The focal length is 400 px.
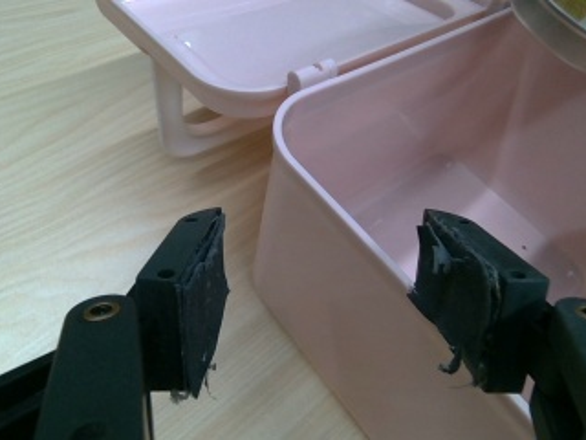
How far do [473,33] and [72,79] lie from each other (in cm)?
28.6

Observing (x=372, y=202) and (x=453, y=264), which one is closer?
(x=453, y=264)

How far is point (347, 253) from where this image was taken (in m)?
0.140

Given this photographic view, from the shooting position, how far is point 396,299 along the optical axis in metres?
0.116

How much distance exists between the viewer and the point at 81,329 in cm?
6.4

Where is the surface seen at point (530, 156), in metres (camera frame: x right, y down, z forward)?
(0.170, -0.045, 0.284)

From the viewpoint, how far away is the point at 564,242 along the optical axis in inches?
11.42

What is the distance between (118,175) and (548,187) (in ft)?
0.987

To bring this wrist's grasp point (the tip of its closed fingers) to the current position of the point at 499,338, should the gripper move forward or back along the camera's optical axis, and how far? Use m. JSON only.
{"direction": "back", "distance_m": 0.038}

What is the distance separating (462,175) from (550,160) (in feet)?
0.206

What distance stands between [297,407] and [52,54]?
32.5 cm

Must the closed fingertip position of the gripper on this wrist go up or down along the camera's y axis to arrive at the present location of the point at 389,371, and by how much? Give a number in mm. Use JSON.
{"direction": "down", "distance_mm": 51}

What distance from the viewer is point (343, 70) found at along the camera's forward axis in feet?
0.582

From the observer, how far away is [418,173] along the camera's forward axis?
31.3 centimetres

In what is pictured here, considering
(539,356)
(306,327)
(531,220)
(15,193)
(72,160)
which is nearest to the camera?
(539,356)

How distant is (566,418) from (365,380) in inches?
4.64

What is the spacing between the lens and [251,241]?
25.8cm

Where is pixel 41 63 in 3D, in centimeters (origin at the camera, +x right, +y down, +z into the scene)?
(-19.9, -12.4, 31.1)

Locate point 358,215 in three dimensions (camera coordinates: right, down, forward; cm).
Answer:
(4.6, -0.3, 28.0)

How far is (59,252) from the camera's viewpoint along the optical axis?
23.1 centimetres

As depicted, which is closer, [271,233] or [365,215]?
[271,233]

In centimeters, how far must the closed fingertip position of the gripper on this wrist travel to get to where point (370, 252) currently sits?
1.6

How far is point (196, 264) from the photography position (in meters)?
0.078

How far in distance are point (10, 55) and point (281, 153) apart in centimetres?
29.6

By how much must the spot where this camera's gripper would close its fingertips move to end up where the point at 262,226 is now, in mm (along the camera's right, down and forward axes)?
(-23, -5, 71)

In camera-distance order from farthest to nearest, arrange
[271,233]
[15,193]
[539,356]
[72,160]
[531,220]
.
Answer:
[531,220], [72,160], [15,193], [271,233], [539,356]

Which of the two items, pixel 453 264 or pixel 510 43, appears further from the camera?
pixel 510 43
